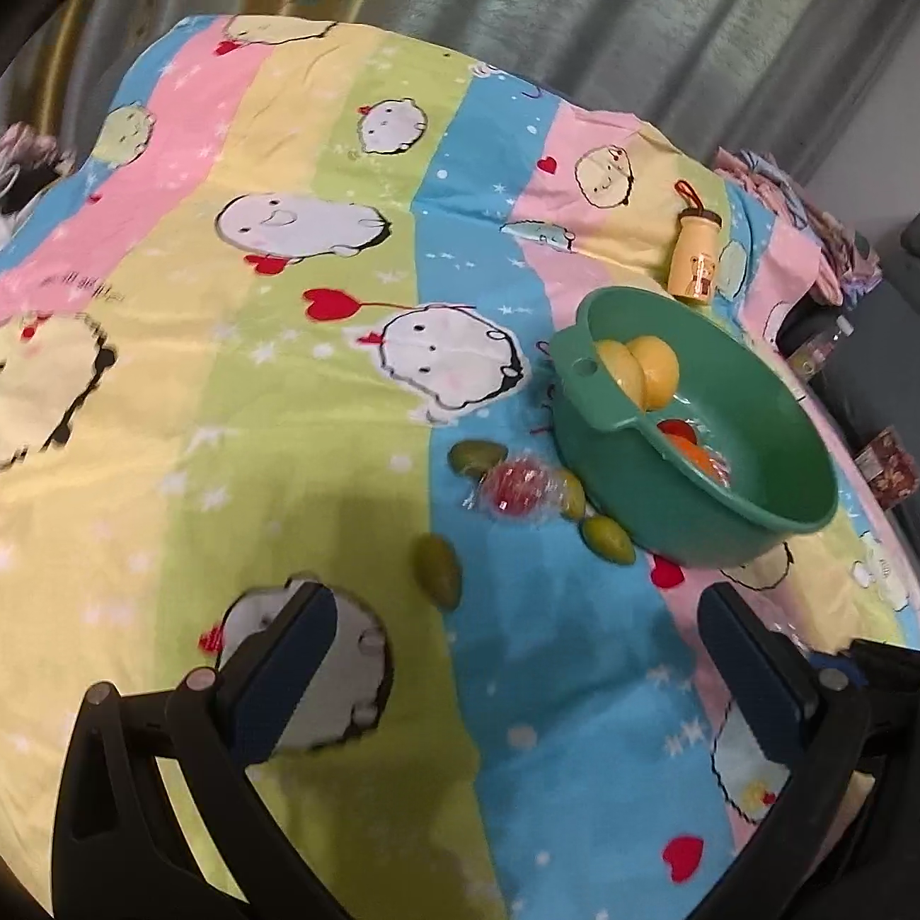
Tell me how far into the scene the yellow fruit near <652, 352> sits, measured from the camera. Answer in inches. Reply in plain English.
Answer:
Measured from the camera, the yellow fruit near <652, 352> is 11.6 in away.
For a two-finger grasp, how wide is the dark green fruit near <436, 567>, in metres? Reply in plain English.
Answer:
From the image, the width of the dark green fruit near <436, 567> is estimated at 0.020 m.
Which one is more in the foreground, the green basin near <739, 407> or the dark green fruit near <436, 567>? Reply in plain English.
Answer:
When the green basin near <739, 407> and the dark green fruit near <436, 567> are compared by distance to the camera, the closer is the dark green fruit.
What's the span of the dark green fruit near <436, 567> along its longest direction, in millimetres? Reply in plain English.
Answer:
The span of the dark green fruit near <436, 567> along its longest direction is 29 mm.
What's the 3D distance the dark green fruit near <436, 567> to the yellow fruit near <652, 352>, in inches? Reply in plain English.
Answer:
Measured in 3D, the distance from the dark green fruit near <436, 567> to the yellow fruit near <652, 352> is 8.5 in.
